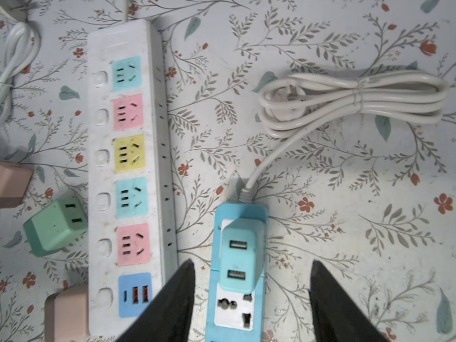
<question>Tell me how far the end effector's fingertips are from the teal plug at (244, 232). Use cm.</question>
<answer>4.6 centimeters in a straight line.</answer>
